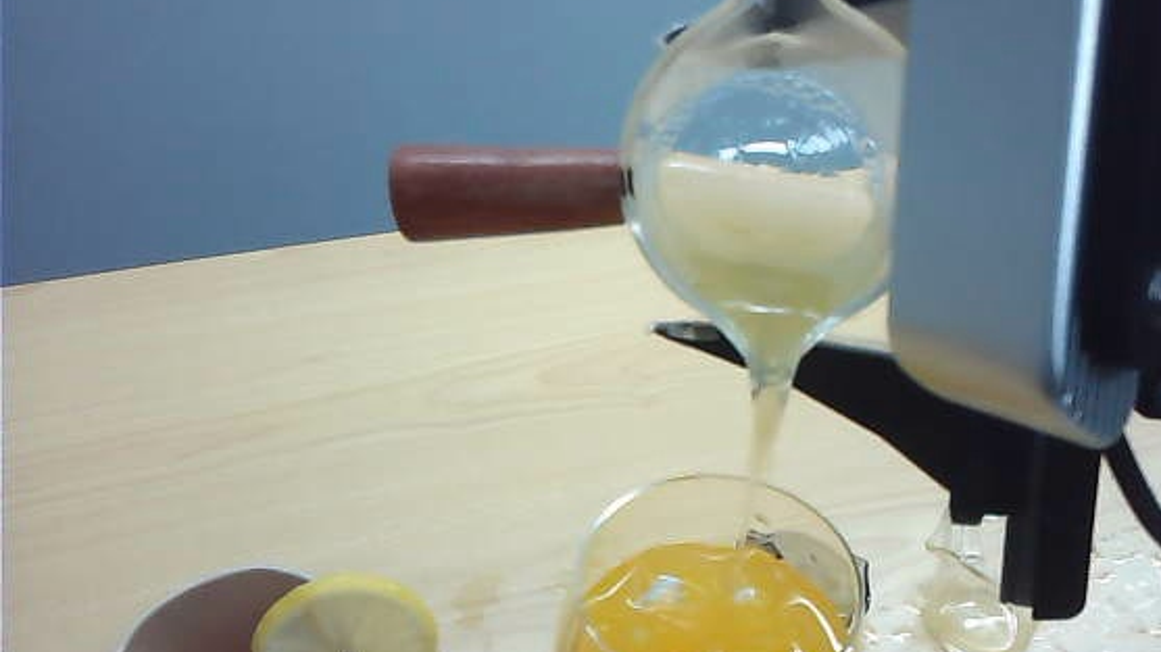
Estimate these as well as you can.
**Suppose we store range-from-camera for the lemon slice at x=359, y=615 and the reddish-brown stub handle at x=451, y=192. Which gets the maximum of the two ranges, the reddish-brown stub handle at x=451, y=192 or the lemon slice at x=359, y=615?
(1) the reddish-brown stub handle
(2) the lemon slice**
(2) the lemon slice

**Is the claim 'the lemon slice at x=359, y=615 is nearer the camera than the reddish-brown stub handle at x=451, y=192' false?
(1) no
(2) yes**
(2) yes

